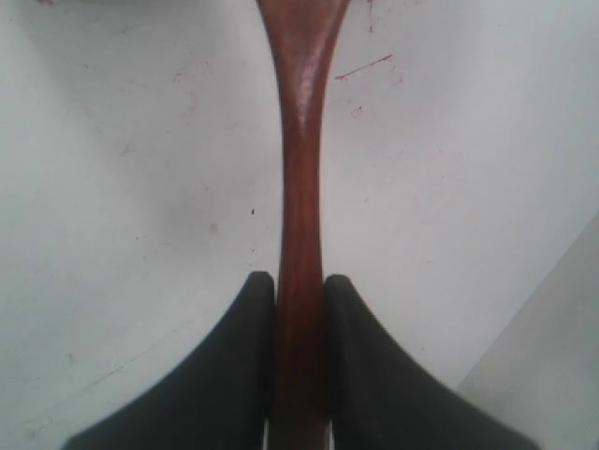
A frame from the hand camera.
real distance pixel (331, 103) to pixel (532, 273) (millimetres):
402
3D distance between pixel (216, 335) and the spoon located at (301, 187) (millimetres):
36
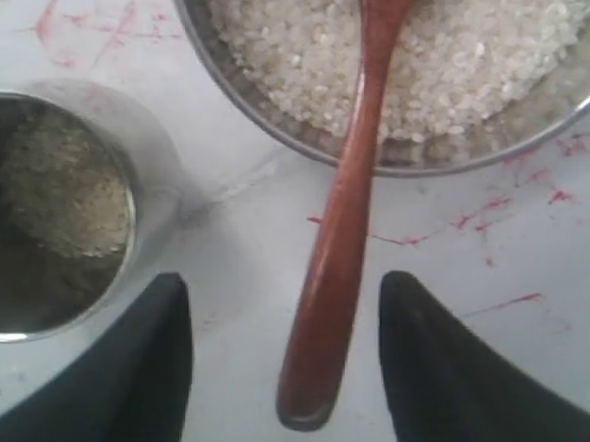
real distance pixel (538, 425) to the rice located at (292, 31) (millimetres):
135
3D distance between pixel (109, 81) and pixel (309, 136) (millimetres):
93
